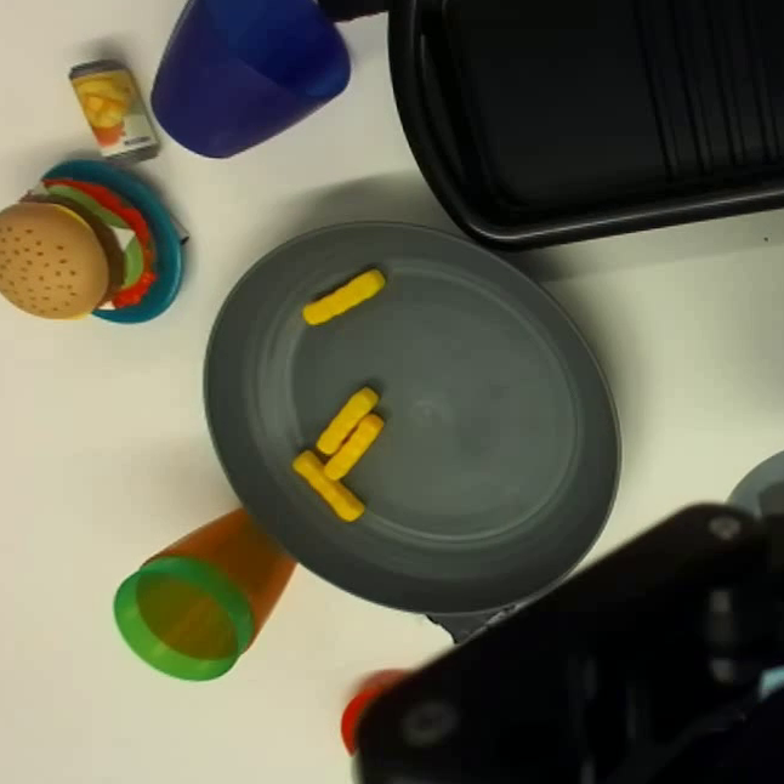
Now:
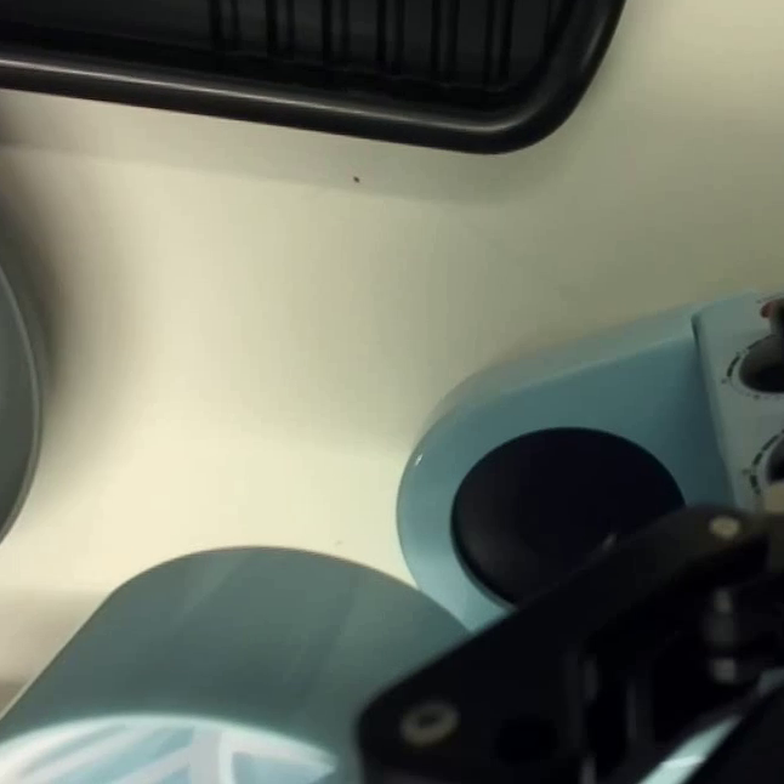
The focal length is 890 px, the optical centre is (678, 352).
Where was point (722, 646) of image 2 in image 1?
on the gripper
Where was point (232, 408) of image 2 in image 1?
[715, 412]
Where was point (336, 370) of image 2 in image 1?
[777, 370]
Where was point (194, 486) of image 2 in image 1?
[700, 472]
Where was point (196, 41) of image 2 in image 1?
[659, 184]
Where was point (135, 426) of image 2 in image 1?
[659, 439]
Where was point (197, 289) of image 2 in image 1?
[682, 338]
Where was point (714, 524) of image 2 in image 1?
on the gripper
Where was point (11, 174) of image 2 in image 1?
[569, 296]
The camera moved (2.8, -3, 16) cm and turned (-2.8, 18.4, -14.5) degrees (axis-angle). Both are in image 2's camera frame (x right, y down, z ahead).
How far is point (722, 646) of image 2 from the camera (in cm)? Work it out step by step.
In image 1: it moves with the camera, so can't triangulate
Depth by eye: about 12.3 cm
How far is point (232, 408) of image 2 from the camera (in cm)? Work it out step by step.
In image 1: (715, 412)
Lens distortion: small
Without the rotation = (715, 412) rotated by (2.8, -18.4, 14.5) degrees = (414, 340)
Disparity in x = 414 - 232 = 182 px
Pixels from centre = 414 - 678 = -264 px
Depth = (focal length * move right - pixels from centre * move ahead) / disparity = (890 * 2.8 - (-264) * 16) / 182 = (2492 - (-4224)) / 182 = 6716 / 182 = 36.9 cm
